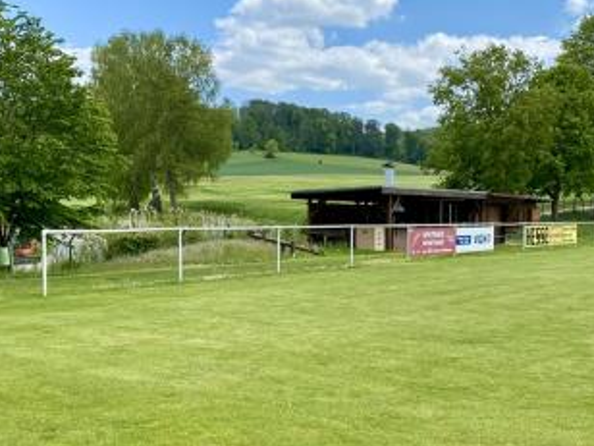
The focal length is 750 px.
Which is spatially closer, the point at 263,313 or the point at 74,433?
the point at 74,433

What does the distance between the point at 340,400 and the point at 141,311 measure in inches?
232

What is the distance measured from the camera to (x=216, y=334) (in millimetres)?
9012

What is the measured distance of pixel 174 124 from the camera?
4983cm

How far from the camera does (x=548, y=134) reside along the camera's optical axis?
45059mm

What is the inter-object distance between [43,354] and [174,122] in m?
43.0

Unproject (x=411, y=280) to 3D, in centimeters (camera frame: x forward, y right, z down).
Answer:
(1608, 248, 125)

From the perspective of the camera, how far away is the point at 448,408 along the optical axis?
5.55m

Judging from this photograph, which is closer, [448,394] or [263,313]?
[448,394]

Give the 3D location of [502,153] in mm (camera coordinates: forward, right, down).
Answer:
(45938, 12745, -4322)

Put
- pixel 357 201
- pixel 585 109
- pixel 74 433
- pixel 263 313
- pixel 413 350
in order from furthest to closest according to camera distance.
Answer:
pixel 585 109 → pixel 357 201 → pixel 263 313 → pixel 413 350 → pixel 74 433

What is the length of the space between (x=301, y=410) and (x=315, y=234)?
27.6 meters

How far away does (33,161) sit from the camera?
73.8 feet

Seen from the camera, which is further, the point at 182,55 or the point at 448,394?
the point at 182,55

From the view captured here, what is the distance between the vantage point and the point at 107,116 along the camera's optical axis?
87.0 feet

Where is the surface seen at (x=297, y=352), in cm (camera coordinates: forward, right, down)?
(785, 2, 134)

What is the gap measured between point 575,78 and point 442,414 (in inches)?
1927

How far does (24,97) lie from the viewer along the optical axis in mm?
24464

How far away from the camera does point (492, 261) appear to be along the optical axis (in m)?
23.1

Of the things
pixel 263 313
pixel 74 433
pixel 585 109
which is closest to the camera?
pixel 74 433

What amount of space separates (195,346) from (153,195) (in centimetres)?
4281

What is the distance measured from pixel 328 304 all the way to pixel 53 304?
4.25 metres

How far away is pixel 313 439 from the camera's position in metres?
4.82
